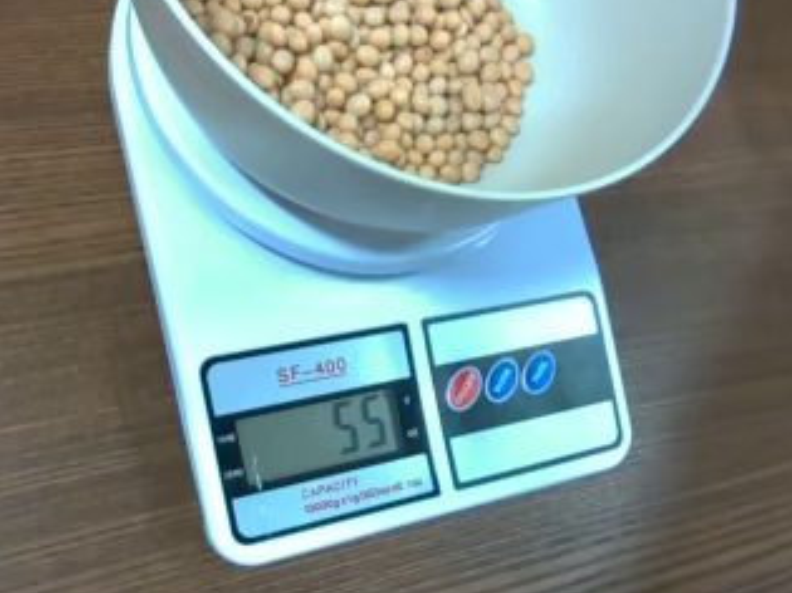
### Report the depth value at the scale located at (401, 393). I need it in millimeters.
It's 257 mm away.

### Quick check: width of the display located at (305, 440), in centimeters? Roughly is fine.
I'd say 2 cm.

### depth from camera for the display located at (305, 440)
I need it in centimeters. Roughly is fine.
25 cm.

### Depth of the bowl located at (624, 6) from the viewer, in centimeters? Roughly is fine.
About 25 cm.

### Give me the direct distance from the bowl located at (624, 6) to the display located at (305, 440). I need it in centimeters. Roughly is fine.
16 cm

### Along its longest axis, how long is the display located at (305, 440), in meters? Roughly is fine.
Maybe 0.05 m.

